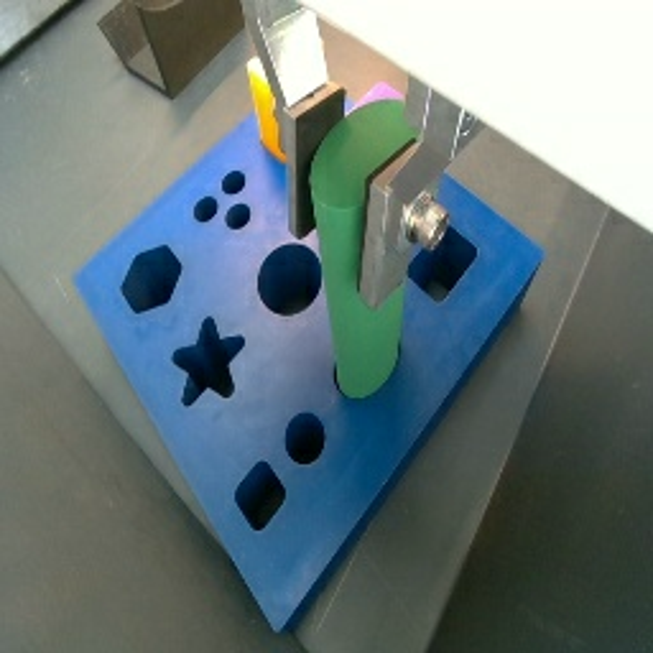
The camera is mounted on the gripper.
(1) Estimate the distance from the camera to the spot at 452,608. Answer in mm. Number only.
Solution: 222
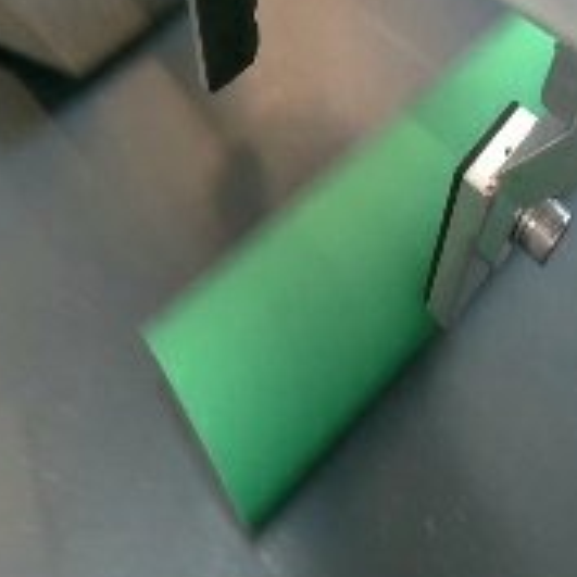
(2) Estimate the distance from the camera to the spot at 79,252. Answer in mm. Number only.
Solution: 163
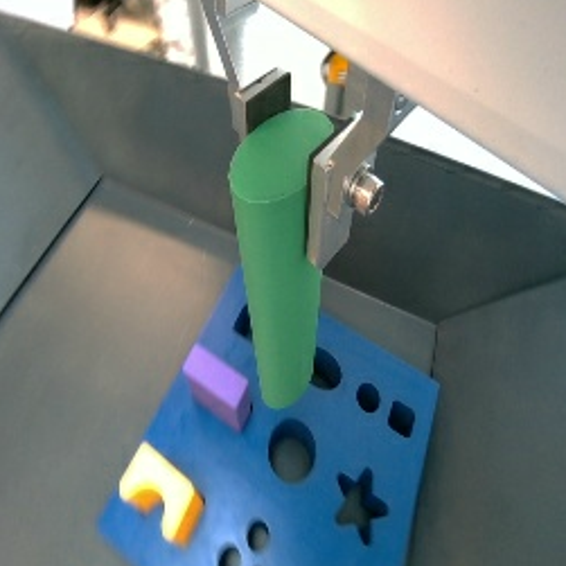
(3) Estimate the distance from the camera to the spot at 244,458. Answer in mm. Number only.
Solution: 310
